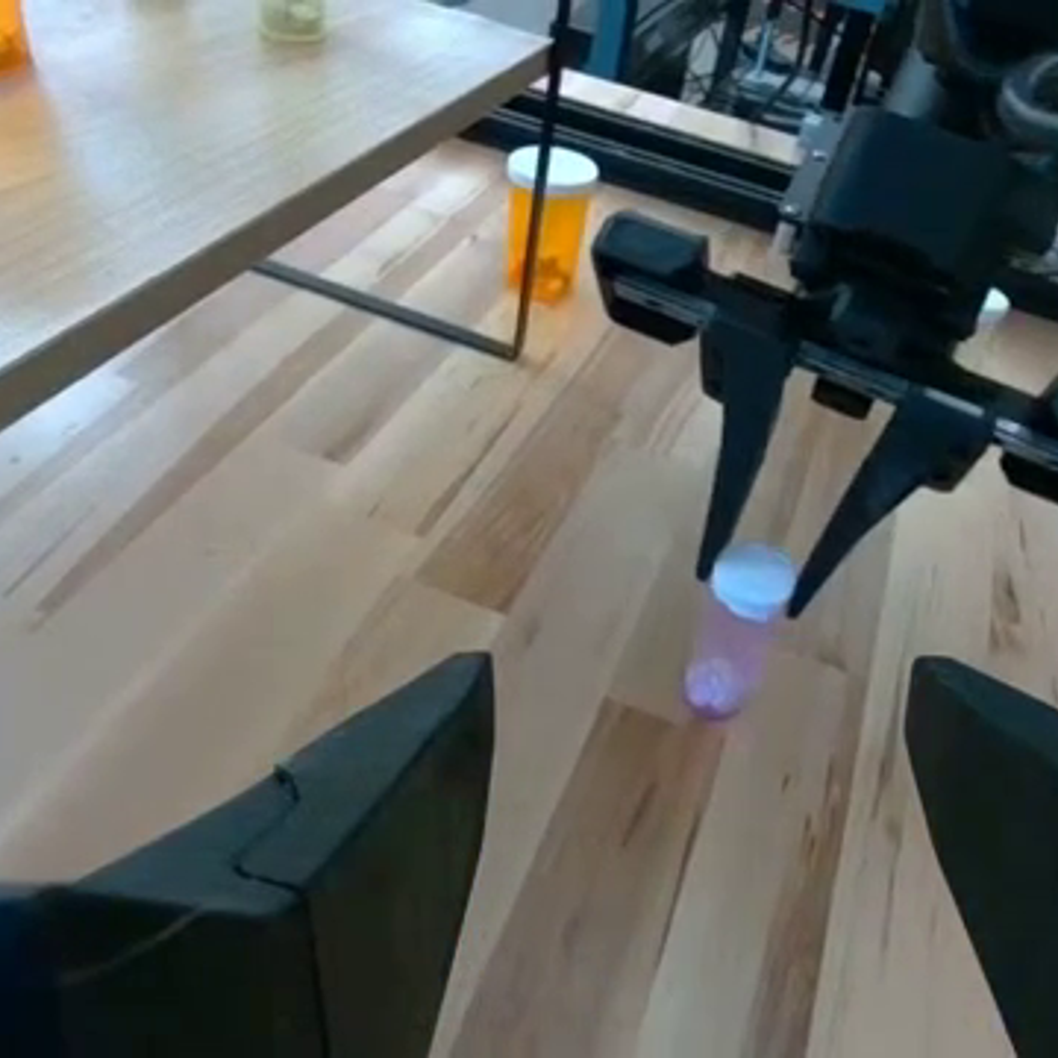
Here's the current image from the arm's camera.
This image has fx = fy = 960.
(1) Do you know how wide the white bottle cap near column 753, row 574 is?
Solution: about 1.0 in
(2) In this picture, how far from the camera is the white bottle cap near column 753, row 574?
Solution: about 11.5 in
